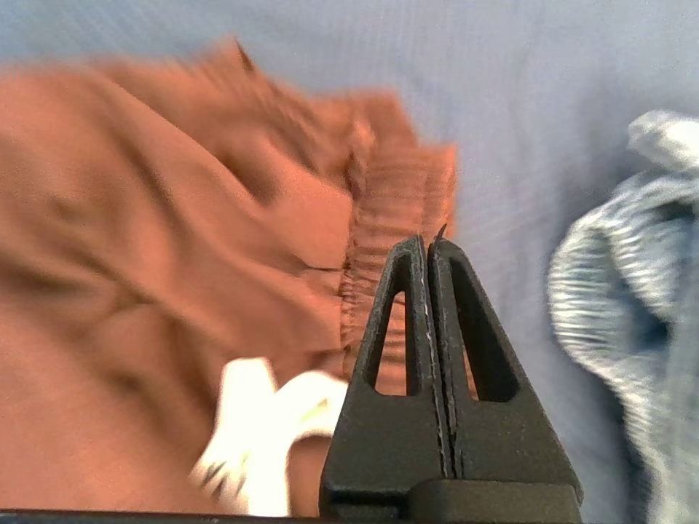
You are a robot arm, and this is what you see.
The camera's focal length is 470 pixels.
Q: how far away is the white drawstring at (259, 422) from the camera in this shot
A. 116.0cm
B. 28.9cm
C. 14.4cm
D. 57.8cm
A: C
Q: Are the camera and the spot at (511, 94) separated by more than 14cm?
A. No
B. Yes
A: B
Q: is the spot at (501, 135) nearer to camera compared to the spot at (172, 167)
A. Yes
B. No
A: B
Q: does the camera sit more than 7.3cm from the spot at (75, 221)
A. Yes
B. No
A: A
